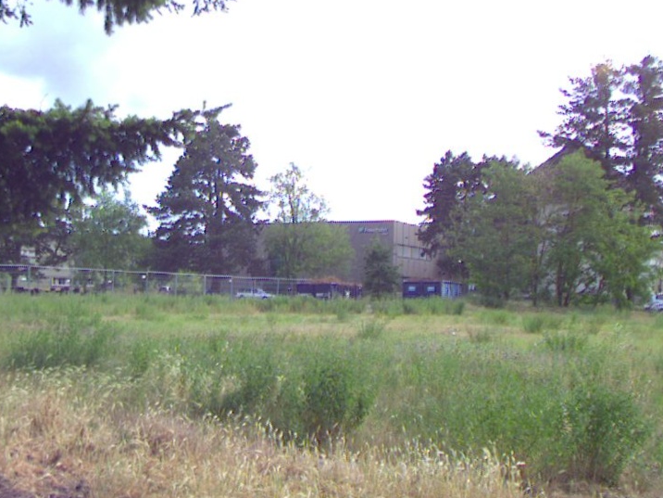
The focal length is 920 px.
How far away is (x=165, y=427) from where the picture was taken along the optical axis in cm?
671

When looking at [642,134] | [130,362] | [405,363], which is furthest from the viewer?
[642,134]

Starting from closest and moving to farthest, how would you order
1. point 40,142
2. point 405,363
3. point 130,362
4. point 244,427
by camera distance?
point 40,142
point 244,427
point 130,362
point 405,363

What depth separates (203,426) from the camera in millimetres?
7441

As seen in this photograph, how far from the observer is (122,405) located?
877 centimetres

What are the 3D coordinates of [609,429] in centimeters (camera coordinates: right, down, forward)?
(206, 135, 766)

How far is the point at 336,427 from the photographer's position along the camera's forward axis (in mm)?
8866

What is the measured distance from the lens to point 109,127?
5401 mm

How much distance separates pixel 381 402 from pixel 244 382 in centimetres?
195

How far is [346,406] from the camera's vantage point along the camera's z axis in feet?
29.4

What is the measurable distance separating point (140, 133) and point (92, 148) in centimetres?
34

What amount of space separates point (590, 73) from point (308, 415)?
7985cm

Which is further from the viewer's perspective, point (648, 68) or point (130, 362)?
point (648, 68)

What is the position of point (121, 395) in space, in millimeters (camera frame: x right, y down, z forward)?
(-2086, 1402, 8950)

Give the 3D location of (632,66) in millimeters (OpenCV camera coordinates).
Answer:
(24094, -14424, 84514)

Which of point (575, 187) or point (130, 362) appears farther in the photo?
point (575, 187)

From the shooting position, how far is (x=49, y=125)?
5152 mm

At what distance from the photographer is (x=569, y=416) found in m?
7.83

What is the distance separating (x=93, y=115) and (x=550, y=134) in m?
83.8

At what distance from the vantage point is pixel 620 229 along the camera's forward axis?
63981 mm

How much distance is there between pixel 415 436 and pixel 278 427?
50.7 inches

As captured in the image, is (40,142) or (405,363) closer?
(40,142)

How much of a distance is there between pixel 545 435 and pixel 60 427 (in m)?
3.51
